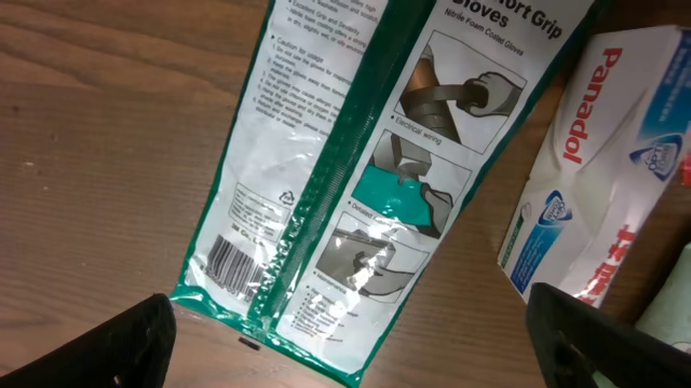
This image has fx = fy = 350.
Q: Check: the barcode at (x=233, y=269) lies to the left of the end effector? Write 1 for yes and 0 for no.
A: 1
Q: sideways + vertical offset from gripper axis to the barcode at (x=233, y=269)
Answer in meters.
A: left by 0.066 m, down by 0.059 m
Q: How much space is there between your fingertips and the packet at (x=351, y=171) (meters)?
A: 0.095 m
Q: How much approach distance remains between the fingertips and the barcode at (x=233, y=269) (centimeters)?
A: 10.0 cm
